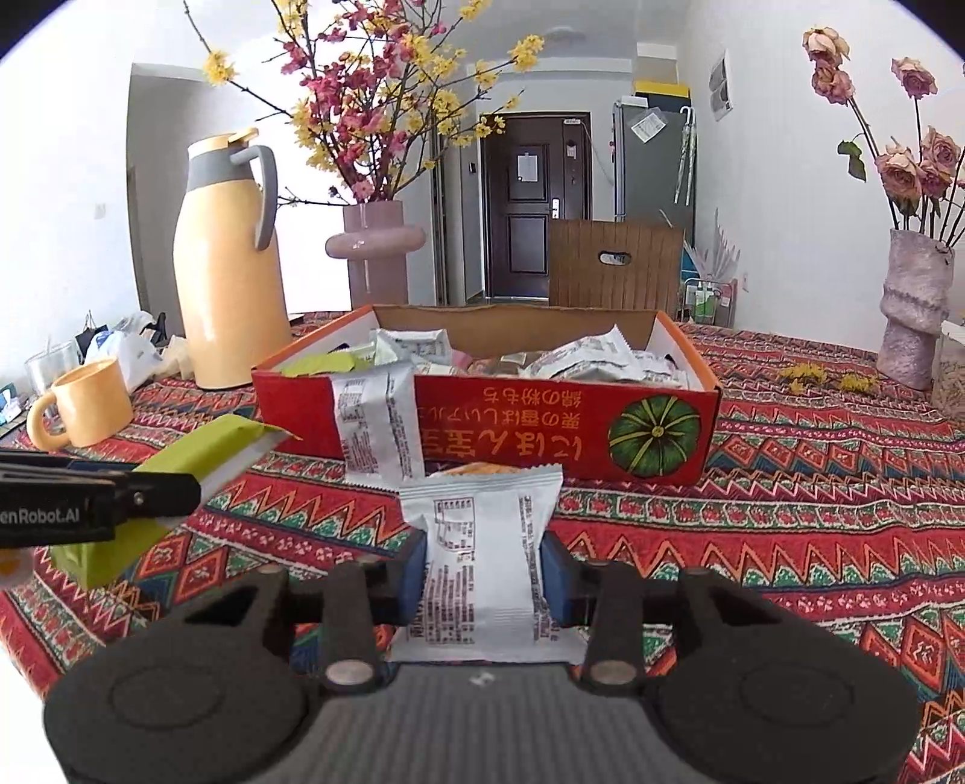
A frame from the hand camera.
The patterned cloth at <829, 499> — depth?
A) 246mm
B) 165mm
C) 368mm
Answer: A)
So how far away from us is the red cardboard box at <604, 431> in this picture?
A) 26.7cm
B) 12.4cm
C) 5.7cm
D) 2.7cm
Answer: A)
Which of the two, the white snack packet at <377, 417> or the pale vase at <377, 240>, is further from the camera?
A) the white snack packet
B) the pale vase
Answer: B)
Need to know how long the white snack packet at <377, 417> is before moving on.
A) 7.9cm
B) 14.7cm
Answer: A)
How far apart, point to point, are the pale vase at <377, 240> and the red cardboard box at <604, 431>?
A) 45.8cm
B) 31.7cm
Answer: A)
